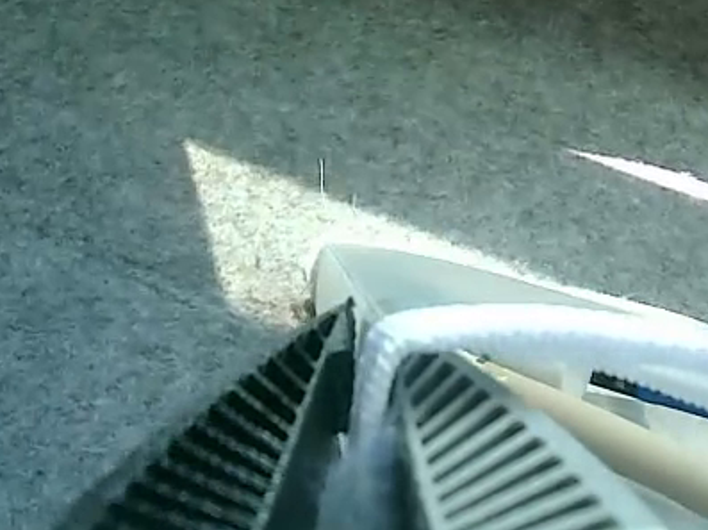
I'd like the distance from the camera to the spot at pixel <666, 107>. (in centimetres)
~38.0 centimetres.
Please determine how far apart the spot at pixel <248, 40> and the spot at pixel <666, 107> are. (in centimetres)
~20.2 centimetres.
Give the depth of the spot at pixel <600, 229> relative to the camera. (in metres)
~0.341 metres.
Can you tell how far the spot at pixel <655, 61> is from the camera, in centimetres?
~39.4 centimetres.
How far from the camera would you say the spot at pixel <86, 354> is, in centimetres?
~29.2 centimetres.
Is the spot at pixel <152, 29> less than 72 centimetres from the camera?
Yes.
